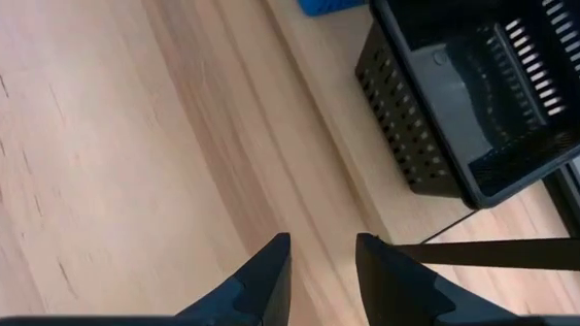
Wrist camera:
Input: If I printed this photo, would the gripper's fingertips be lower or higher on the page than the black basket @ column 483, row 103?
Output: lower
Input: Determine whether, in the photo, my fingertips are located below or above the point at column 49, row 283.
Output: above
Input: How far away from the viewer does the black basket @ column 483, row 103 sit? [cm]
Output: 23.3
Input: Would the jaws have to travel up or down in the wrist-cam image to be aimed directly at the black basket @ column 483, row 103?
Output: up
